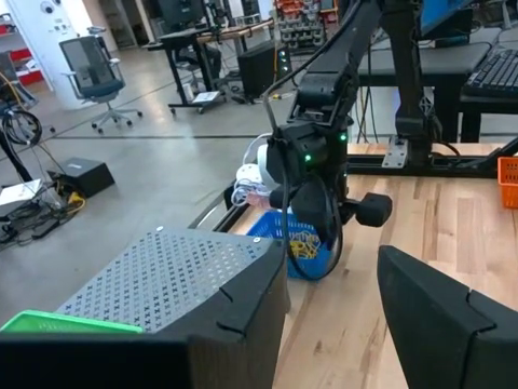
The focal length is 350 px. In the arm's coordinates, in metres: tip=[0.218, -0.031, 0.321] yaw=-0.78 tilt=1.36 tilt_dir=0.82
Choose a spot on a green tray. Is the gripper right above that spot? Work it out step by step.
Green tray: at (31, 320)
Where the gripper would land: below the image
Error right in the image ~ -0.298 m
Error up in the image ~ 0.139 m
Image right, in the arm's axes = (cos(yaw), sin(yaw)) = (cos(-0.78), sin(-0.78)) = (0.711, -0.703)
Image up, in the arm's axes = (-sin(yaw), cos(yaw)) = (0.703, 0.711)
Move = error right * image right + error up * image up = -0.298 * (0.711, -0.703) + 0.139 * (0.703, 0.711) = (-0.114, 0.308) m
New position = tip + move = (0.218, -0.031) + (-0.114, 0.308) = (0.104, 0.277) m
Distance to move = sqrt((-0.114)**2 + 0.308**2) = 0.328 m
Lined up (within 0.02 m)? 0.328 >= 0.02, so no
